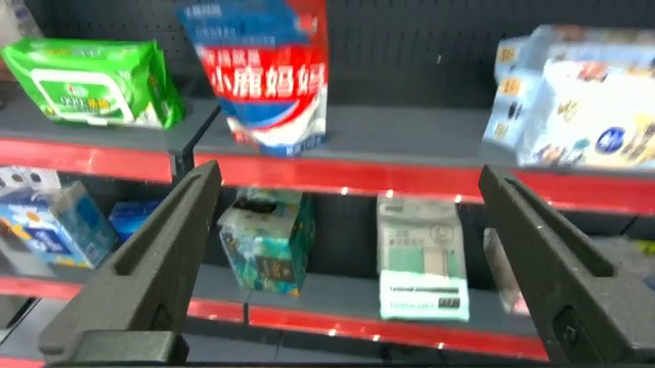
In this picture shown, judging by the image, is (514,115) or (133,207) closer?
(514,115)

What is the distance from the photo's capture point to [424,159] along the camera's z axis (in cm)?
41.7

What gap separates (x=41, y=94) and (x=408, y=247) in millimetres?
666

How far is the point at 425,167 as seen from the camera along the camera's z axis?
1.360ft

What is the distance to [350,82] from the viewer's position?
1.952ft

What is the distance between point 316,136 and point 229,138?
0.408ft

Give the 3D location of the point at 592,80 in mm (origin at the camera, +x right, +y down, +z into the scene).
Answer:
(272, -115, 347)

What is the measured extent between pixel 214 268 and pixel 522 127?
0.673 meters

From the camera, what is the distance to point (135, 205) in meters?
0.729

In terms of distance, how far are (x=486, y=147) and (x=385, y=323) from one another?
0.410 metres

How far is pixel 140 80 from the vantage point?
0.432 metres

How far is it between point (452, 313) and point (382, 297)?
5.53 inches

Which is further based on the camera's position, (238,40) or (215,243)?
(215,243)

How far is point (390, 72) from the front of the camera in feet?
2.037

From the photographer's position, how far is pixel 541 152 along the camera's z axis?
39.3 centimetres

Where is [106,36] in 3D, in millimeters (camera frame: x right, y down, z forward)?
(-453, -316, 682)

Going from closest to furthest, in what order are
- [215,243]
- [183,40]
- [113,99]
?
[113,99], [183,40], [215,243]

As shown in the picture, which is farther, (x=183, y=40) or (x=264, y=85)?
(x=183, y=40)

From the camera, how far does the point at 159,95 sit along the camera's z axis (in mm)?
462

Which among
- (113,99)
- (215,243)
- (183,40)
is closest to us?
(113,99)

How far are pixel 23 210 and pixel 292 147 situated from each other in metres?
0.665

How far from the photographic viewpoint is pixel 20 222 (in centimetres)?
73.8

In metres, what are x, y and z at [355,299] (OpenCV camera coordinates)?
(0.057, 0.229, 0.711)
